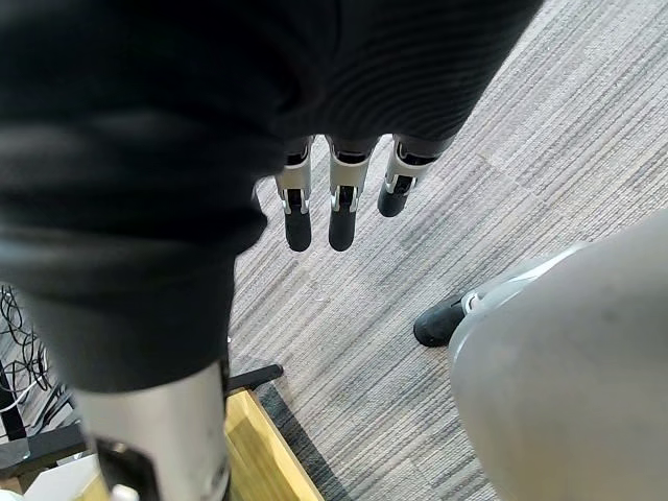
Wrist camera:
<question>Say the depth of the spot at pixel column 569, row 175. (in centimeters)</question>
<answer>around 47 centimeters</answer>
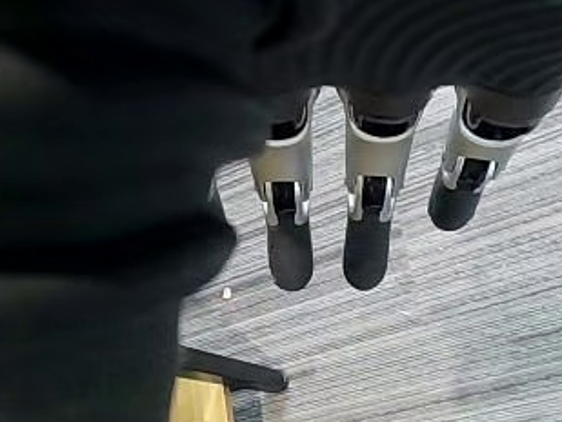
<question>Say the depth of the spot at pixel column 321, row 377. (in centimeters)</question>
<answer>around 61 centimeters</answer>
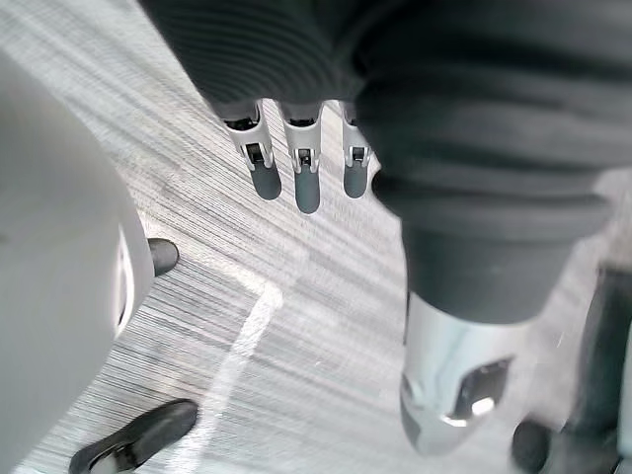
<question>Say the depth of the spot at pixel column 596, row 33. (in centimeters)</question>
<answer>around 3 centimeters</answer>
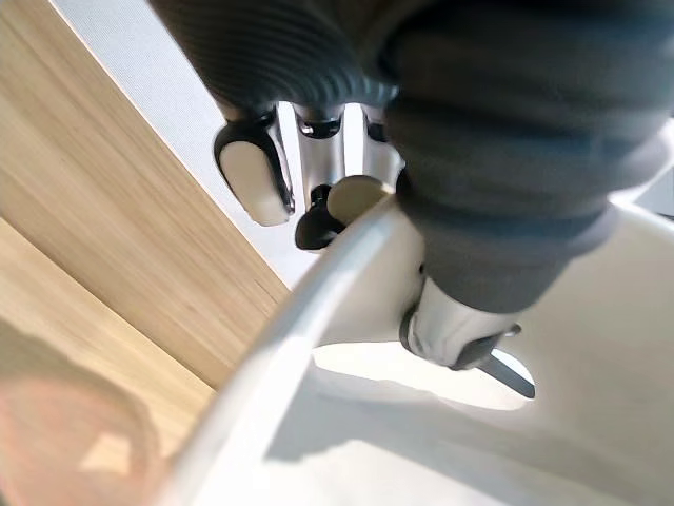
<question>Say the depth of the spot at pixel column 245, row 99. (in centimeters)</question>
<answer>around 7 centimeters</answer>
